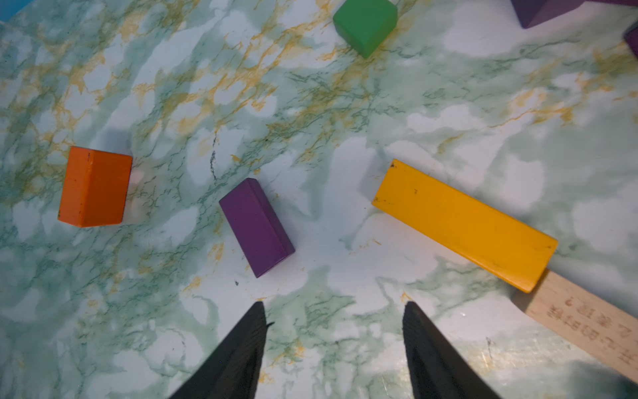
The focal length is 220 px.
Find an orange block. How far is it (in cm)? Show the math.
Pixel: (94, 187)
Edge pixels: (88, 226), (101, 151)
Size in pixels = sqrt((101 - 88)**2 + (226 - 151)**2) = 76 px
Actual size ~ 5.9 cm
Depth = focal length * actual size / size in pixels = 220 * 5.9 / 76 = 17.1 cm
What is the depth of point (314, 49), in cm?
16.6
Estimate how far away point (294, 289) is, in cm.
16.2
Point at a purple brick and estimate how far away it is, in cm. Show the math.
Pixel: (257, 227)
Edge pixels: (234, 187), (276, 264)
Size in pixels = sqrt((276 - 234)**2 + (264 - 187)**2) = 88 px
Actual size ~ 5.9 cm
Depth = focal length * actual size / size in pixels = 220 * 5.9 / 88 = 14.8 cm
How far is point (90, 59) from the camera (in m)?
0.227
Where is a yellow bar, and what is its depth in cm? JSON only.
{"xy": [464, 223], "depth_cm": 12.2}
